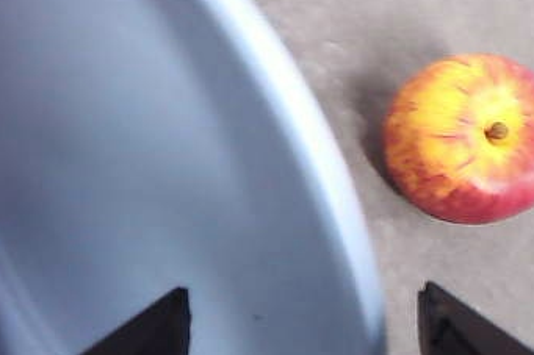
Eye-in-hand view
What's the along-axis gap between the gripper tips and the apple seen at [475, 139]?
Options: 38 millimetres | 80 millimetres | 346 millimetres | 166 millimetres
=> 166 millimetres
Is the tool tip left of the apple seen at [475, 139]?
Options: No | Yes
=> Yes
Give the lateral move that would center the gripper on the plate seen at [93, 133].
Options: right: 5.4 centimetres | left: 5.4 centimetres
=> left: 5.4 centimetres
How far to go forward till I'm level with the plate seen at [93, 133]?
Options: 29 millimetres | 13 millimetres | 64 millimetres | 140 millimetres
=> 64 millimetres
